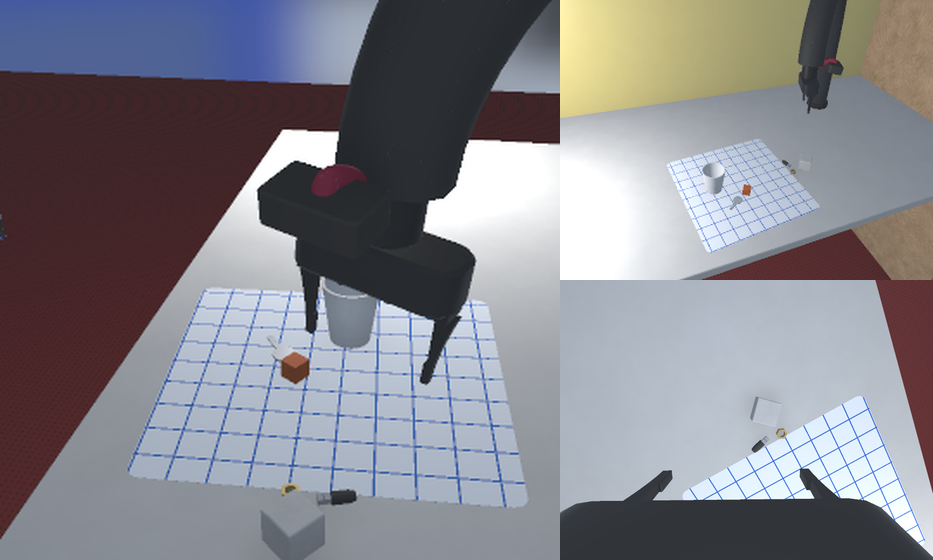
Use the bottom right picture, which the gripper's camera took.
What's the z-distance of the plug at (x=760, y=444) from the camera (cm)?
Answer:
The plug at (x=760, y=444) sits about 32.3 cm away.
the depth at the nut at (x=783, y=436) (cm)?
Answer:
About 32.9 cm.
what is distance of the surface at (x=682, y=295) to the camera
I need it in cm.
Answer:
Roughly 28.9 cm.
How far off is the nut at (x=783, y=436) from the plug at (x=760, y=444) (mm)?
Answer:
Just about 44 mm.
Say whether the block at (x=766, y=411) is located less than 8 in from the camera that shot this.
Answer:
no
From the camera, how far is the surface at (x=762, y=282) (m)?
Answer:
The camera is 0.294 m from the surface at (x=762, y=282).
